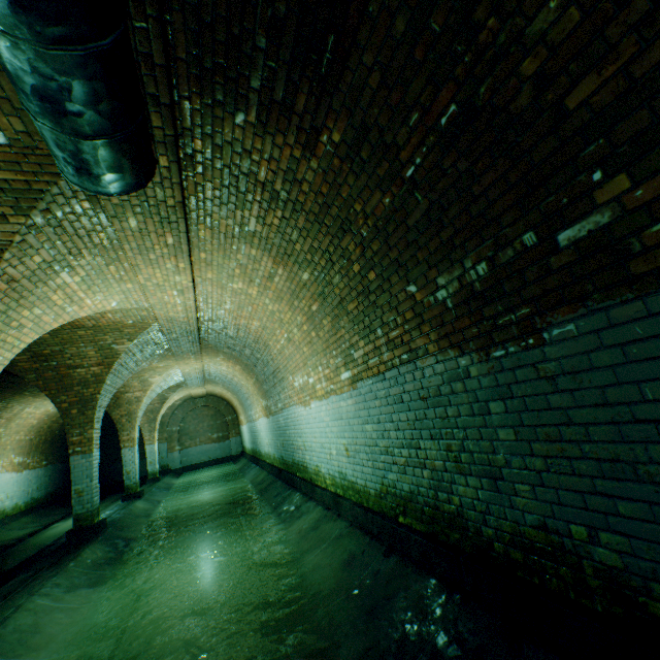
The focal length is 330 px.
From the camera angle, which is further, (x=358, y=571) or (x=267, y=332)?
(x=267, y=332)

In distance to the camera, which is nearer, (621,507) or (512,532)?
(621,507)

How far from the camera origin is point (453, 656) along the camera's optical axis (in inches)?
89.2

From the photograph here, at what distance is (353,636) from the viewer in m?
2.87

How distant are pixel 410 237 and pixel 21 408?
53.6 ft

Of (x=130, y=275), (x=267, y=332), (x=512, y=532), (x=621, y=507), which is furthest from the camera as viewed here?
(x=267, y=332)

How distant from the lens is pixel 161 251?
4.71 metres

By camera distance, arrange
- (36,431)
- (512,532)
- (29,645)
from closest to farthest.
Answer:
(512,532) → (29,645) → (36,431)

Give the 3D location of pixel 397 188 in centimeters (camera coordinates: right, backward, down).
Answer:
(54, -264, -114)

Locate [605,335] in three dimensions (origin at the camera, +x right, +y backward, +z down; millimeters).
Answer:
(1372, -1642, 28)

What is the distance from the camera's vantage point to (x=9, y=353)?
4.45 metres

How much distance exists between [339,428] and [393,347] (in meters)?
2.28

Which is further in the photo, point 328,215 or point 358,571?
point 358,571

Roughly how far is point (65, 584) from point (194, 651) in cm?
320

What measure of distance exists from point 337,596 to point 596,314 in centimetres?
366

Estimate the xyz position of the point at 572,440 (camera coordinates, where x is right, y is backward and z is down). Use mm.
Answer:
(1369, -1860, 625)

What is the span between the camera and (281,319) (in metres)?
6.21

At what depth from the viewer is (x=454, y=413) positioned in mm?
2727

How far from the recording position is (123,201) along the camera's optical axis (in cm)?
364

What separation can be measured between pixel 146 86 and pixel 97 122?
3.24 feet

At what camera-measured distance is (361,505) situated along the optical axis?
15.3ft

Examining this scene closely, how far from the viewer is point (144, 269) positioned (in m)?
5.11

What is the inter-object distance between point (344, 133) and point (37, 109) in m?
1.94
